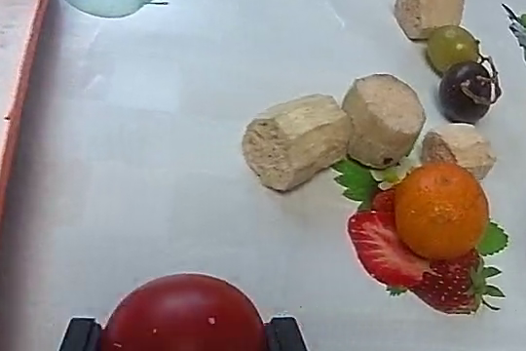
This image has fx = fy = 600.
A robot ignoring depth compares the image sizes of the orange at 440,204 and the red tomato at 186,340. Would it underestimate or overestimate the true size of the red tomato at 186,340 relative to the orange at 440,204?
overestimate

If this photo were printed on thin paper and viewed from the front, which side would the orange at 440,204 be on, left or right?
right

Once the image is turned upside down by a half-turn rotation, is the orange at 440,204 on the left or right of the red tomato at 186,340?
left

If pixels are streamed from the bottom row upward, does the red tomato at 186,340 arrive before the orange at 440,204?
yes

